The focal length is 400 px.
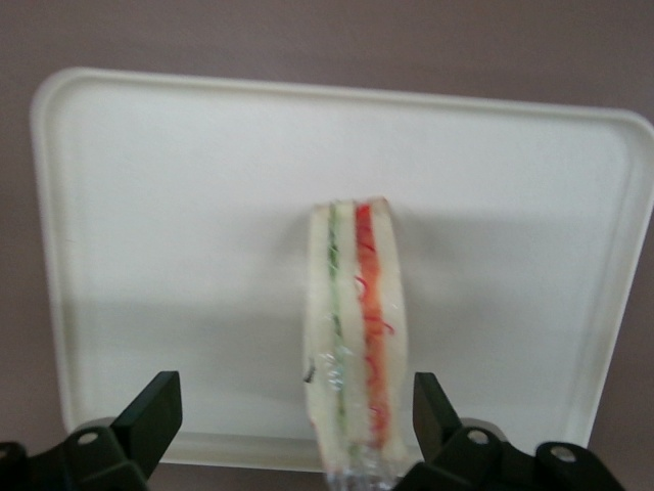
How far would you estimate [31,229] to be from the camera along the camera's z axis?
259mm

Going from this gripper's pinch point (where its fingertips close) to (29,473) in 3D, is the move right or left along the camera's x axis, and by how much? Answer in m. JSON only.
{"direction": "left", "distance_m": 0.062}

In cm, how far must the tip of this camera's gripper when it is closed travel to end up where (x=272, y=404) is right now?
14.4

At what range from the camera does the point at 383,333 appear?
19.8 centimetres

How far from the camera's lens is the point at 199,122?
24.3 centimetres

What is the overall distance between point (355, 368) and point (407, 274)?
0.288 feet

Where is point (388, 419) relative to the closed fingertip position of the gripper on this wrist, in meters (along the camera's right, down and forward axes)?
(0.043, 0.036, 0.044)

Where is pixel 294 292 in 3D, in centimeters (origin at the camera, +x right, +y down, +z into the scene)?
(-2.4, 2.8, 27.0)

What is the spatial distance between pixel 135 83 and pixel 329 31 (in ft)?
0.40

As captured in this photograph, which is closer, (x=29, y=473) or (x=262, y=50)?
(x=29, y=473)

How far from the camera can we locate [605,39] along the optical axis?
23.3 cm

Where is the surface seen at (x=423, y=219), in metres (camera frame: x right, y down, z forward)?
(0.061, -0.020, 0.258)

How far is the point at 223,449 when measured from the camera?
0.980ft

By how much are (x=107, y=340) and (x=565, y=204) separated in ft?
1.06

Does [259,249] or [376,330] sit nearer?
[376,330]

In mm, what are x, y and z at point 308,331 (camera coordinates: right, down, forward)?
(-11, 42, 208)

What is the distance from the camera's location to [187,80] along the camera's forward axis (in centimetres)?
23.7

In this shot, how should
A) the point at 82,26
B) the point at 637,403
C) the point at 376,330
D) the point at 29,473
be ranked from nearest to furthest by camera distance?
the point at 29,473 < the point at 376,330 < the point at 82,26 < the point at 637,403

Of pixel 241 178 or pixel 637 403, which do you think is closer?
pixel 241 178

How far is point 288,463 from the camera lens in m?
0.30

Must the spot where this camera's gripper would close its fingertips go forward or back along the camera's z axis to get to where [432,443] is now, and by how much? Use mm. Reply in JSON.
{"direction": "back", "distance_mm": 43}

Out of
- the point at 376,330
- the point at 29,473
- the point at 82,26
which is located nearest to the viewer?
the point at 29,473

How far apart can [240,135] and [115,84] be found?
0.08 meters

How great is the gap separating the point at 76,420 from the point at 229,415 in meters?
0.11

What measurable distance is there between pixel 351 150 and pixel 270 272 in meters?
0.10

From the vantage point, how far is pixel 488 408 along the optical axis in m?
0.29

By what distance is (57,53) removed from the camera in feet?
0.77
